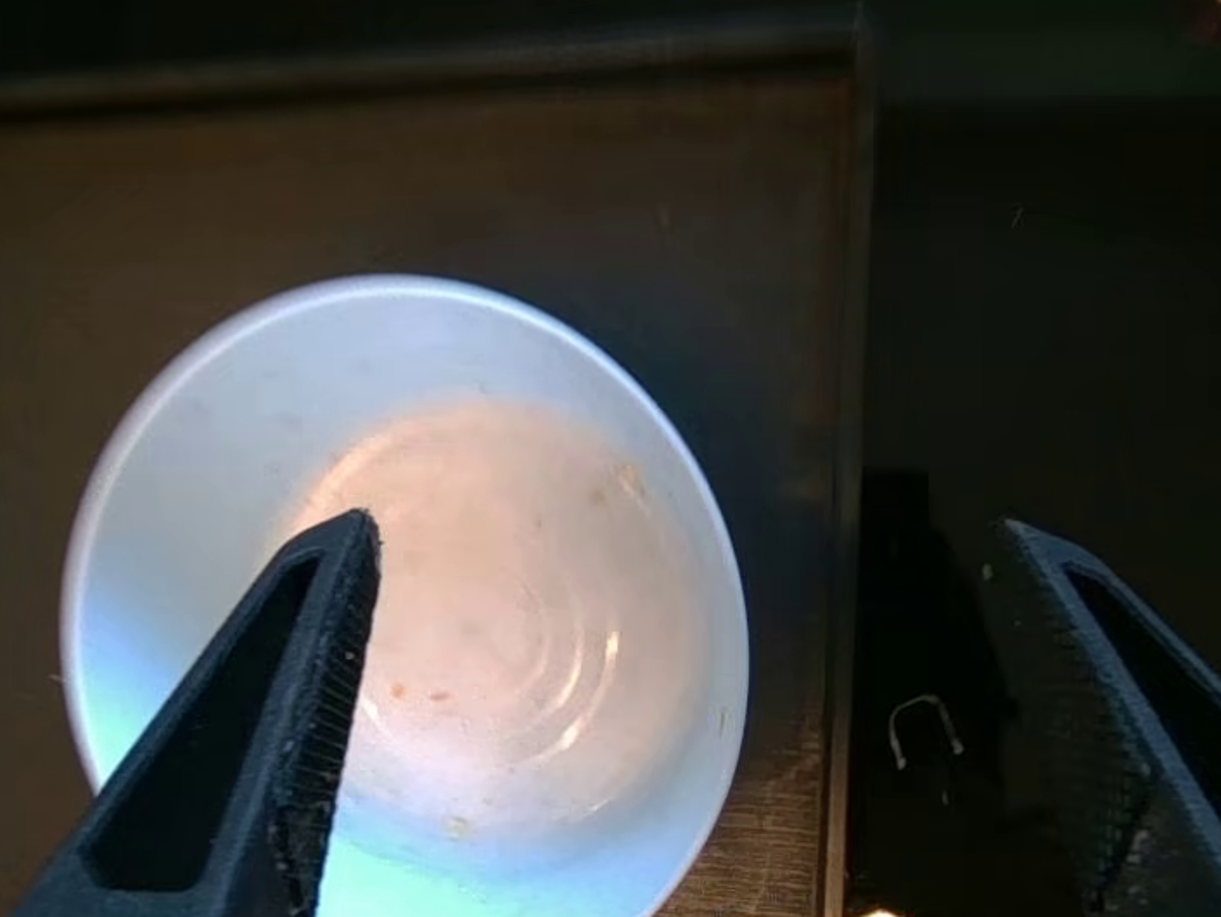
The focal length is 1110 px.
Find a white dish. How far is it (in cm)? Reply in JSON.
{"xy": [400, 397], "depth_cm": 22.4}
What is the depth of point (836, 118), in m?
0.210
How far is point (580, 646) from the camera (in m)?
0.228
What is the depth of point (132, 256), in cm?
24.9
